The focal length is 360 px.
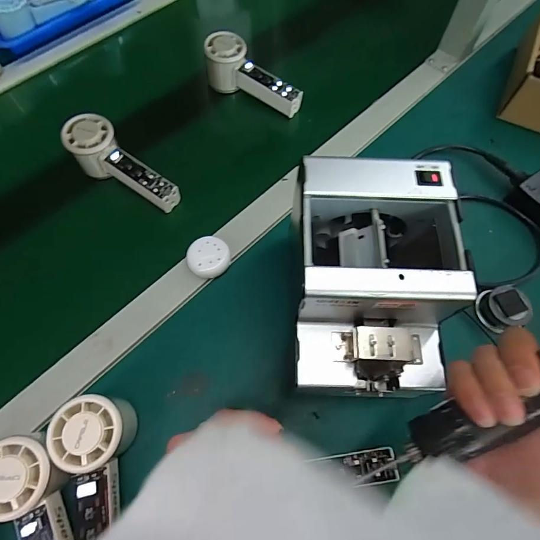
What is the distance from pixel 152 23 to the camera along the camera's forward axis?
2.507 ft

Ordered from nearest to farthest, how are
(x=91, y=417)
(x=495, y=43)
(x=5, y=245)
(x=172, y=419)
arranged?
(x=91, y=417) → (x=172, y=419) → (x=5, y=245) → (x=495, y=43)

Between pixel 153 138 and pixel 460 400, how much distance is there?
1.554 feet

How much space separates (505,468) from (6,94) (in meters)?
0.80

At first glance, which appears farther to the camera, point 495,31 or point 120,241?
point 495,31

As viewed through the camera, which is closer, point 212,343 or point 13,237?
point 212,343

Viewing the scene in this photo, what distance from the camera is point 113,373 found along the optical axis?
362 mm

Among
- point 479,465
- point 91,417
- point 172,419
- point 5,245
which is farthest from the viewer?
point 5,245

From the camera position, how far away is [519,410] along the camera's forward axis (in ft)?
0.69

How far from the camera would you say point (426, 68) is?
22.79 inches

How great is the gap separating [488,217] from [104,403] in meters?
0.47

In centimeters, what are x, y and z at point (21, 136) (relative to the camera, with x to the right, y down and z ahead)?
(-43.6, -23.4, 63.8)

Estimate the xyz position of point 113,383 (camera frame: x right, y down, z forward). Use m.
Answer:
(-0.153, 0.111, 0.357)

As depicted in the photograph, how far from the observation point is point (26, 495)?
27.4 cm

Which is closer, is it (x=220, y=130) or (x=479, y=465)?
(x=479, y=465)

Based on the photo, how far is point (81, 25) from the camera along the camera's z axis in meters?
0.62

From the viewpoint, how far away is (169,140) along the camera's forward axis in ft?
1.69

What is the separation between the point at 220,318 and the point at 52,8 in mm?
586

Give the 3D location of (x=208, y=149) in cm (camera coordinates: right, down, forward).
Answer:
(-8.9, -17.6, 52.9)

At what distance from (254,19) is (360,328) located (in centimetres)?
84.7

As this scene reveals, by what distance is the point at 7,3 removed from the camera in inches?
21.73

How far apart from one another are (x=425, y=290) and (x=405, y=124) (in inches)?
14.65

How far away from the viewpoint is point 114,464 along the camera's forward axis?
0.32 metres
